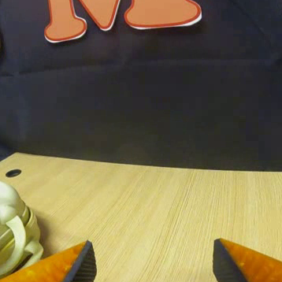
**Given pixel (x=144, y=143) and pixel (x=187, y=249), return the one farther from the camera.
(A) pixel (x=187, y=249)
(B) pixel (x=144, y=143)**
B

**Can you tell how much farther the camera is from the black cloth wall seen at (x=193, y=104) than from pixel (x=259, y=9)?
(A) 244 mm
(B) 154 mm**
B

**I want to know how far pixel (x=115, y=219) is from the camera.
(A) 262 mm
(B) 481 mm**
B

